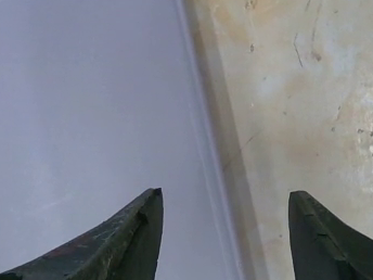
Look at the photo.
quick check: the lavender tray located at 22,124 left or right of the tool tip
It's left for the lavender tray located at 22,124.
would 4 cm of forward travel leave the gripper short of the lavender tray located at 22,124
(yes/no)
yes
